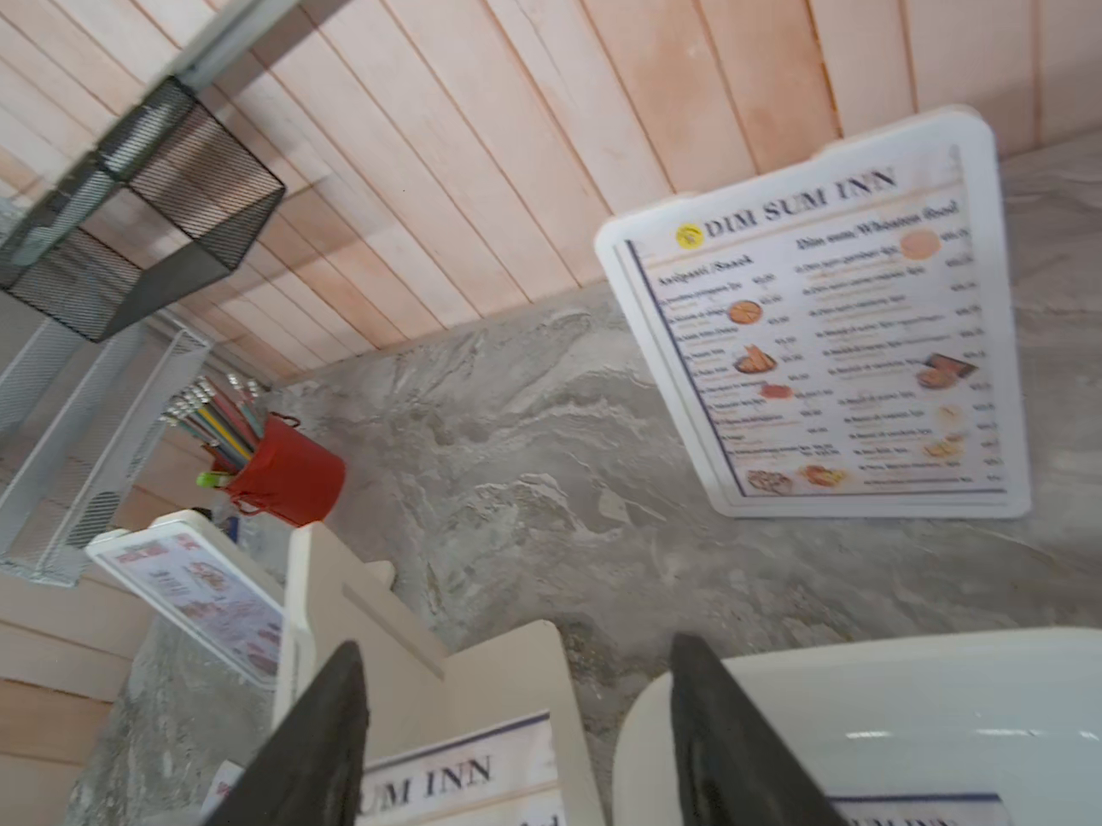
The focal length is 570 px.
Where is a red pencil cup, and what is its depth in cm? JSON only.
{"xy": [292, 479], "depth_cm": 64.1}
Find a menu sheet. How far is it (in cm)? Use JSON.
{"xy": [815, 294], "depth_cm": 27.9}
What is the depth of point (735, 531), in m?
0.394
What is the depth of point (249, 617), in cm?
46.6
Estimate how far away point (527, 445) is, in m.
0.552
